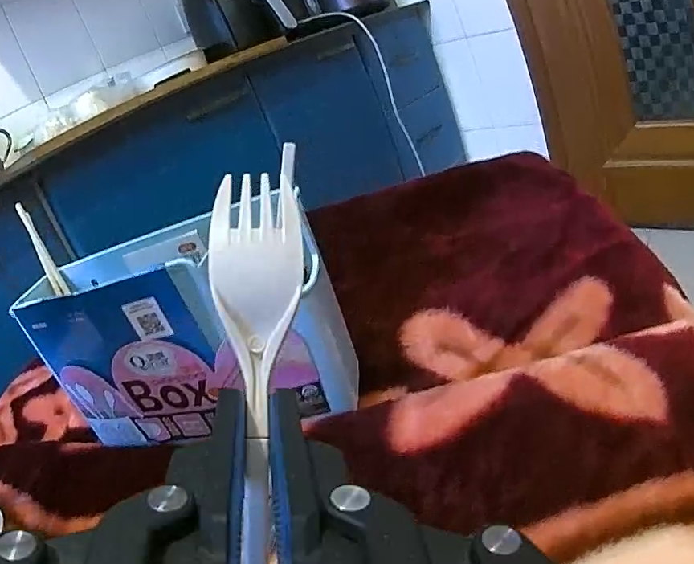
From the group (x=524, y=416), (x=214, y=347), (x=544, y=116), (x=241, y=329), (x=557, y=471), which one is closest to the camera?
(x=241, y=329)

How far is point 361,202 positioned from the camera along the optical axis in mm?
533

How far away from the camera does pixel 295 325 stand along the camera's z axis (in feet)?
0.800

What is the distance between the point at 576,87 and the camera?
3.999 ft

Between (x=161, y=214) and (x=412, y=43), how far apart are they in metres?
0.954

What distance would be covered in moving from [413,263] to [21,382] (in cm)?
39.6

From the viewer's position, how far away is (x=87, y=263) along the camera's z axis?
0.300 metres

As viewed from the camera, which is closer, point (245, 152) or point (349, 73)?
point (245, 152)

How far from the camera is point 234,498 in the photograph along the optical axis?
7.9cm

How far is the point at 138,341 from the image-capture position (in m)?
0.239

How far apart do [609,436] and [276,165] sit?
87.6 cm

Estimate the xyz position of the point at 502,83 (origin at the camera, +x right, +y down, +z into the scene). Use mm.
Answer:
(497, -592, 1374)

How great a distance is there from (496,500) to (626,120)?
1356 millimetres

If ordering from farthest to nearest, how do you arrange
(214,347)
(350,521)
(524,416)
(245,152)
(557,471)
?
(245,152) → (214,347) → (524,416) → (557,471) → (350,521)

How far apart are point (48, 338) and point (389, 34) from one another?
126.6 cm

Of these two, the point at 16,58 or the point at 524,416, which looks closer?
the point at 524,416

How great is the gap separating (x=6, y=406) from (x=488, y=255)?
45.2 centimetres

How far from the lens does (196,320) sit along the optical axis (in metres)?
0.235

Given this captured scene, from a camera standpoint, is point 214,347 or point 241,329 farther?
point 214,347

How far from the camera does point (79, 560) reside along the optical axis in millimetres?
61

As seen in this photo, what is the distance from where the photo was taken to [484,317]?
0.305 meters

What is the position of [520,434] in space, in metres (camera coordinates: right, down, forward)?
(0.082, 0.069, 0.210)

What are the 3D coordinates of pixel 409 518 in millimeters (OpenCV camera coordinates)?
(12, 40, 77)
